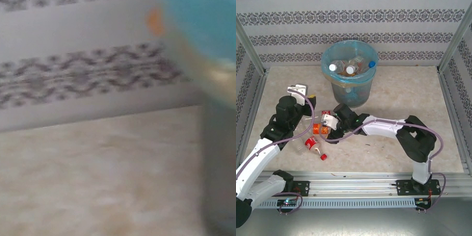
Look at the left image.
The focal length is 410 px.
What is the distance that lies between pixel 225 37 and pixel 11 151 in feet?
1.387

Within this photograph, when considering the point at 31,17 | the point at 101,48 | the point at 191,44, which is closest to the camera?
the point at 191,44

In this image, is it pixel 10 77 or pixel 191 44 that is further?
pixel 10 77

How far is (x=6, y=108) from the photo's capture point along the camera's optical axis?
586 mm

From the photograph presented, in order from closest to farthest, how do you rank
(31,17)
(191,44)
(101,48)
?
(191,44) < (31,17) < (101,48)

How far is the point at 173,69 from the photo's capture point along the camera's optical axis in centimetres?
58.5

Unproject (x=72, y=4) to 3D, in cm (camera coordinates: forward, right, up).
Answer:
(51.6, -5.4, 13.4)

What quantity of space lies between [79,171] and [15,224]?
10.4cm

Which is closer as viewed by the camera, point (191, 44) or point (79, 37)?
point (191, 44)

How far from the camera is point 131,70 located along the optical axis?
0.578 m

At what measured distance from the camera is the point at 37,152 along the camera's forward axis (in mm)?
561

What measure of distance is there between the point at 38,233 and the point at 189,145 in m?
0.223

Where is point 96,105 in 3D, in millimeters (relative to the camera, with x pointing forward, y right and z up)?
(603, -31, 17)

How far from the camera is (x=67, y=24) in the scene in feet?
1.735

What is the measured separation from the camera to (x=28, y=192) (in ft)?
1.648

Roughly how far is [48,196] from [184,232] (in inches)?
6.75

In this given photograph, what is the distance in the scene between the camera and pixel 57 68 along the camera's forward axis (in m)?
0.561

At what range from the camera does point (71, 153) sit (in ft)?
1.811

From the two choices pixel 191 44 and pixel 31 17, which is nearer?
pixel 191 44

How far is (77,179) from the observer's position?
0.512 metres

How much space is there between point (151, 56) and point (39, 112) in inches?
6.93

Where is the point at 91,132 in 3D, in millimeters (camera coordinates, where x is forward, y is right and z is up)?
(583, -36, -21)
